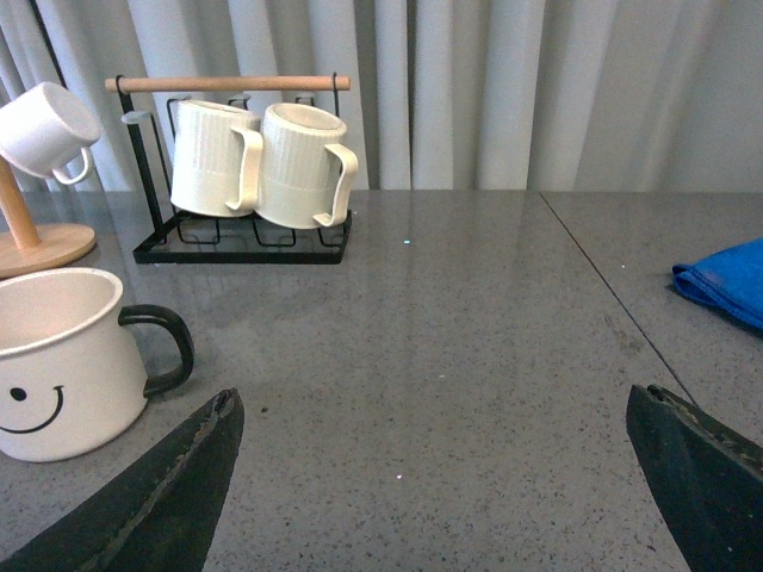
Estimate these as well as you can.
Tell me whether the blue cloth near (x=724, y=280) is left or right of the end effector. right
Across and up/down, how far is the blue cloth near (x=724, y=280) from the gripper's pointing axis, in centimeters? 29.7 to the right; 13.2 down
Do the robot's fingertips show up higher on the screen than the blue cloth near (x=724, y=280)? no
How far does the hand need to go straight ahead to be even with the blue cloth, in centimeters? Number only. 29.4
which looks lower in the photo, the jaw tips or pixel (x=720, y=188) the jaw tips
